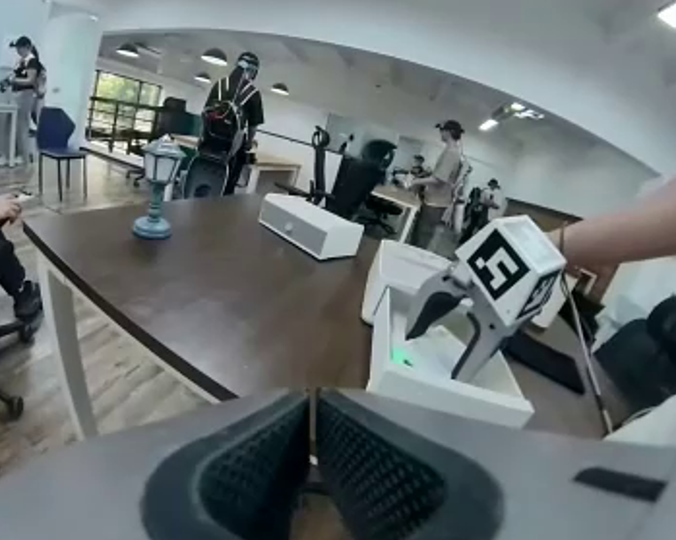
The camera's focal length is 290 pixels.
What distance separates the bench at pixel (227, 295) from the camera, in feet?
about 1.4 feet

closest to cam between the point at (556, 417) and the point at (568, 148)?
the point at (556, 417)

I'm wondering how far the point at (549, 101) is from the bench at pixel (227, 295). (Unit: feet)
about 11.2 feet

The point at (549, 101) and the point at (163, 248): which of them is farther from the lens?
the point at (549, 101)

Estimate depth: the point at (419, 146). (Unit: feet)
about 13.9 feet

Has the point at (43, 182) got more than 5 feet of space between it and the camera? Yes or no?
yes

